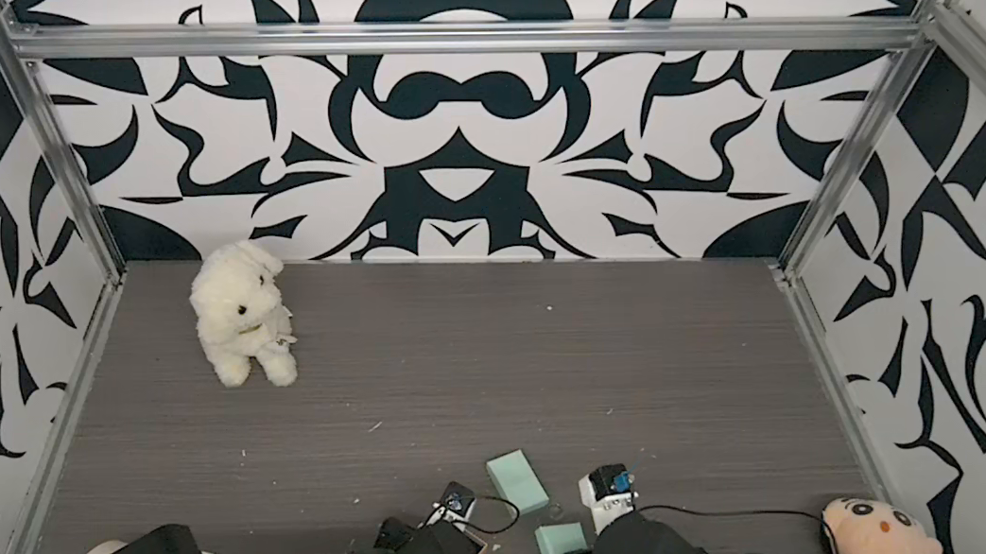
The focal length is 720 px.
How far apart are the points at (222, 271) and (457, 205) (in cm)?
42.2
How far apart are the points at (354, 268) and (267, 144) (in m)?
0.26
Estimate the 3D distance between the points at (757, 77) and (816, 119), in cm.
12.7
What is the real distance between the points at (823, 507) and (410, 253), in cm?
73.4
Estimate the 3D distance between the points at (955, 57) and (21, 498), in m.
1.34
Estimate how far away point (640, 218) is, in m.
1.21
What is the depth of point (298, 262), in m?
1.26
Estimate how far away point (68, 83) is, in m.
1.00
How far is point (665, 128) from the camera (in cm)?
108.3
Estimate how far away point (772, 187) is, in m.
1.16
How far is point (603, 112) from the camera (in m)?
1.06
